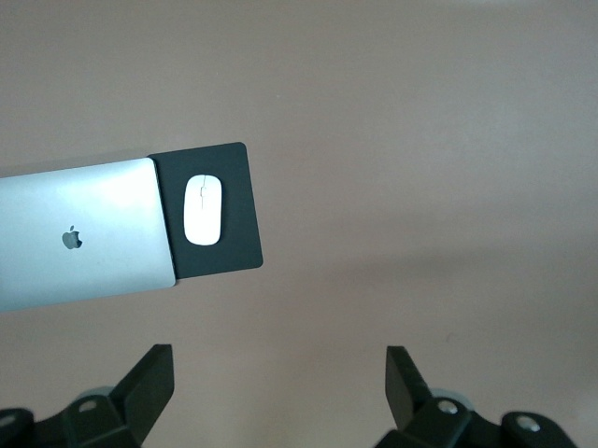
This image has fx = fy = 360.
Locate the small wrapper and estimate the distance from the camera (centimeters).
I can't spot any small wrapper.
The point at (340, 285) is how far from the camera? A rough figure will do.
62 cm
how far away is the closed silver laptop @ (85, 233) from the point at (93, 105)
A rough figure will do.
20 cm
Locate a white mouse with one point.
(203, 210)
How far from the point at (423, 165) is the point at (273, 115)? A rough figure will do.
26 cm
